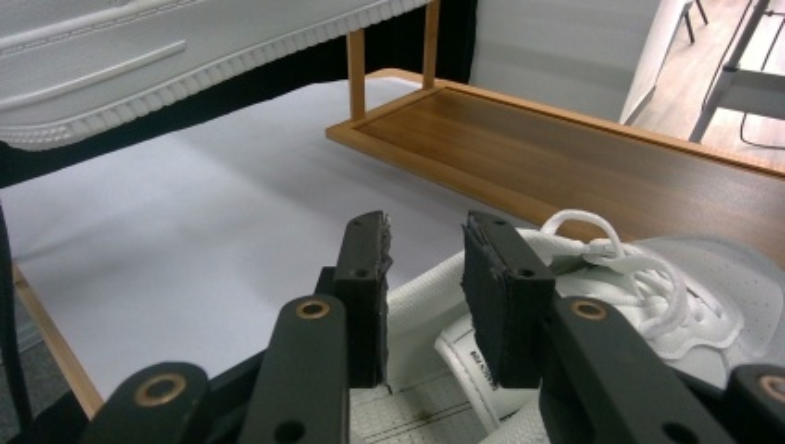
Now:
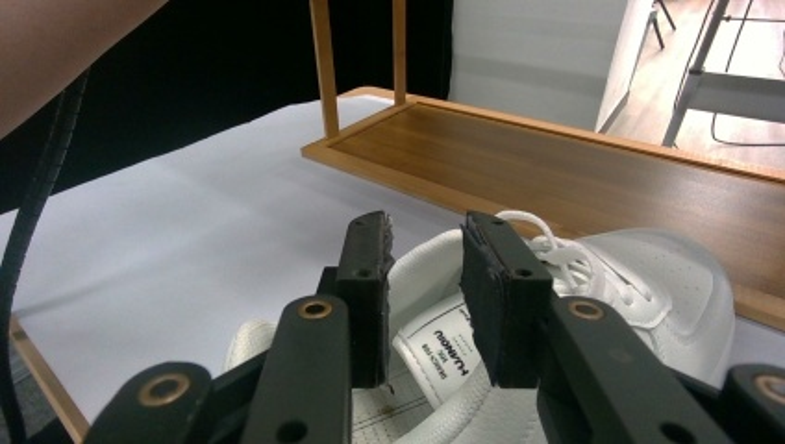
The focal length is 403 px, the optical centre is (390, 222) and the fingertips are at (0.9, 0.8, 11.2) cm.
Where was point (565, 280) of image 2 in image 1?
[629, 290]
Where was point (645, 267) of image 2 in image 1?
[710, 279]
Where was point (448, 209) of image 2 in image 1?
[479, 201]
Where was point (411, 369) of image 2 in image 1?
[459, 377]
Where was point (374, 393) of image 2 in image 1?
[409, 397]
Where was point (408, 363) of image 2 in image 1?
[454, 370]
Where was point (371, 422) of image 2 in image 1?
[407, 428]
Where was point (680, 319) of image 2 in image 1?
[751, 338]
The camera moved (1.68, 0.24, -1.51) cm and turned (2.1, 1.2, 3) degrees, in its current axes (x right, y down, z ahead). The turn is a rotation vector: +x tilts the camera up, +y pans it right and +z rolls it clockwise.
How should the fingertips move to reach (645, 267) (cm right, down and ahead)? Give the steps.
Match in image 1: (710, 279)
Lens distortion: small
Without the rotation = (710, 279) rotated by (-2.1, -1.2, -3) degrees = (701, 277)
Parallax in x = 701 - 645 = 56 px
Pixels from centre = 701 - 390 = 311 px
Depth = (focal length * move right - pixels from centre * move ahead) / parallax = (403 * 1.68 - 311 * (-1.51)) / 56 = (677.04 - (-469.61)) / 56 = 1146.65 / 56 = 20.5 cm
Right of the camera = (x - centre x) * depth / focal length = (645 - 390) * 20.5 / 403 = 13.0 cm
Down from the camera = (y - centre y) * depth / focal length = (267 - 222) * 20.5 / 403 = 2.3 cm
Offset = (right, down, depth) - fingertips = (13.0, 2.3, 20.5) - (0.9, 0.8, 11.2) = (12.1, 1.5, 9.3) cm
Between the fingers? no
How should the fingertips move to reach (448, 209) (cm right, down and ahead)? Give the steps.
Match in image 1: (479, 201)
Lens distortion: small
Without the rotation = (479, 201) rotated by (-2.1, -1.2, -3) degrees = (469, 211)
Parallax in x = 469 - 448 = 21 px
Pixels from centre = 469 - 390 = 79 px
Depth = (focal length * move right - pixels from centre * move ahead) / parallax = (403 * 1.68 - 79 * (-1.51)) / 21 = (677.04 - (-119.29)) / 21 = 796.33 / 21 = 37.9 cm
Right of the camera = (x - centre x) * depth / focal length = (448 - 390) * 37.9 / 403 = 5.5 cm
Down from the camera = (y - centre y) * depth / focal length = (209 - 222) * 37.9 / 403 = -1.2 cm
Offset = (right, down, depth) - fingertips = (5.5, -1.2, 37.9) - (0.9, 0.8, 11.2) = (4.6, -2.0, 26.7) cm
Between the fingers? no
